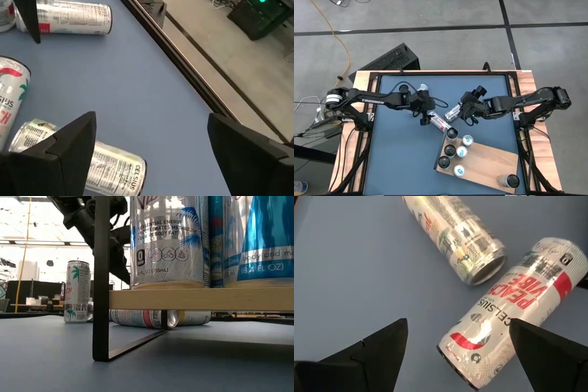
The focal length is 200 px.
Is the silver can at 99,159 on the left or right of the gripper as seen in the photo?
Left.
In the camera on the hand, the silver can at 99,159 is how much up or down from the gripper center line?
4.1 inches down.
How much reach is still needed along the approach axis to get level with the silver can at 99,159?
3.5 inches.
